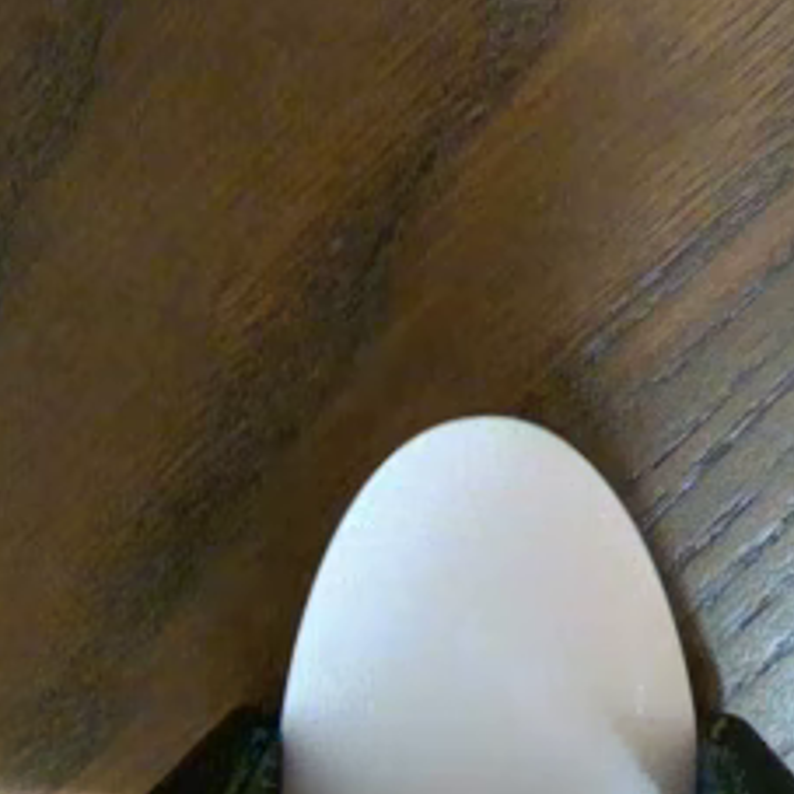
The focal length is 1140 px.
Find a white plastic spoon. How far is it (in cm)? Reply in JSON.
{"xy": [491, 711], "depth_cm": 8.7}
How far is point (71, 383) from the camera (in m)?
0.087
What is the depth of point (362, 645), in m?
0.087
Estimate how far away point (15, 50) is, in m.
0.081
